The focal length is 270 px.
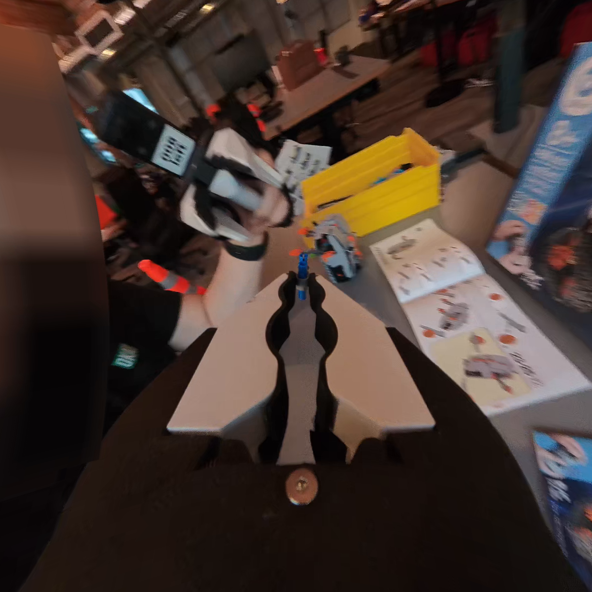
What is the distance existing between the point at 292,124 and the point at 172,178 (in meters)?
2.70

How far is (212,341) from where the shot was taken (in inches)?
3.57

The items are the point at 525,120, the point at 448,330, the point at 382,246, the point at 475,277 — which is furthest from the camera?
the point at 525,120

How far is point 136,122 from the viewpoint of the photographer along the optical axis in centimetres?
25.2

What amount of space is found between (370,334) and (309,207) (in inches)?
27.07

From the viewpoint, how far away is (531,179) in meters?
0.30

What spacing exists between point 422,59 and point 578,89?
495.0cm

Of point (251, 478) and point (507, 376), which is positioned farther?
point (507, 376)

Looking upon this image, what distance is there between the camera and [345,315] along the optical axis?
10.0cm

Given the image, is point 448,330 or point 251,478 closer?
point 251,478

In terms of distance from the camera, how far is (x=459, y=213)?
0.50 m

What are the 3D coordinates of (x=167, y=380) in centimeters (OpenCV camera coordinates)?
(-3.6, 2.4, 7.7)

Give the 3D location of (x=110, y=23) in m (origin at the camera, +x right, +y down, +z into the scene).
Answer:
(-3.205, -4.723, 4.877)

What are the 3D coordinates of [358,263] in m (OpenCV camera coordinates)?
(0.123, -0.064, 0.529)

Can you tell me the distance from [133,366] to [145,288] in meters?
0.13

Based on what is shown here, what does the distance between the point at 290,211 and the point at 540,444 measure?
325 mm

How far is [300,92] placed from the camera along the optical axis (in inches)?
83.32

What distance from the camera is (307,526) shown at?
1.76 inches

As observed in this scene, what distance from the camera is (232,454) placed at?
0.06m

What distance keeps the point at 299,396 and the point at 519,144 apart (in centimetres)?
67.2

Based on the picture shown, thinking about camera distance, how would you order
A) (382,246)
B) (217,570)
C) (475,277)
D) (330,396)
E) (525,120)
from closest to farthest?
(217,570) < (330,396) < (475,277) < (382,246) < (525,120)

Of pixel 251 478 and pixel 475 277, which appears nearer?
pixel 251 478

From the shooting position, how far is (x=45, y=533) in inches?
9.71
